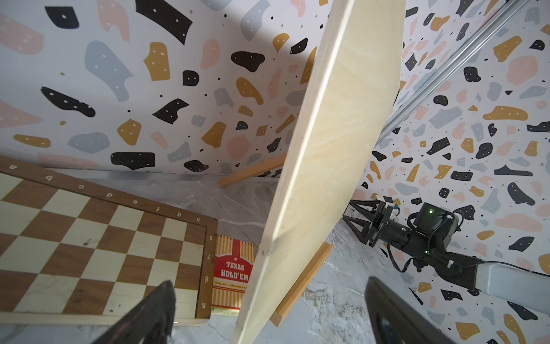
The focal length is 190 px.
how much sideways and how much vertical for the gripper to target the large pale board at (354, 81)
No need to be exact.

right by 0.04 metres, then up by 0.09 metres

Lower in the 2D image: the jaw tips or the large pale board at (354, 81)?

the jaw tips

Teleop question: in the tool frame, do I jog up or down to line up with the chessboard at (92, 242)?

down

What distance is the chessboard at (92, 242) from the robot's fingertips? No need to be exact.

0.19 metres

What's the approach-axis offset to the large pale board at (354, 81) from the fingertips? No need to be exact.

0.05 metres

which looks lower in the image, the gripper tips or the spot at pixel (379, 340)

the spot at pixel (379, 340)

